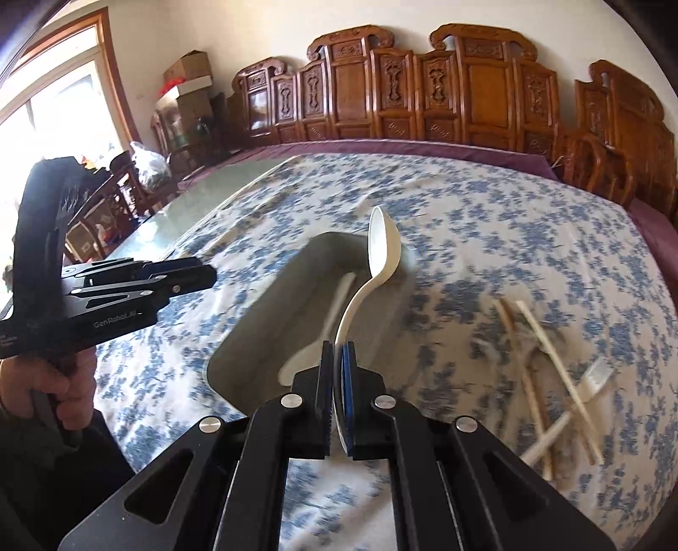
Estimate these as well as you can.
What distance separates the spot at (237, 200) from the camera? 22.8 inches
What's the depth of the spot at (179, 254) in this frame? 17.5 inches
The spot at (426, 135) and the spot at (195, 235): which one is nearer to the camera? the spot at (195, 235)
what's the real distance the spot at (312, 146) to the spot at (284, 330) 50.3 inches
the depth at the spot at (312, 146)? 49.8 inches
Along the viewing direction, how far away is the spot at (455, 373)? 8.1 inches
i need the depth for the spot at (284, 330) 10.8 inches
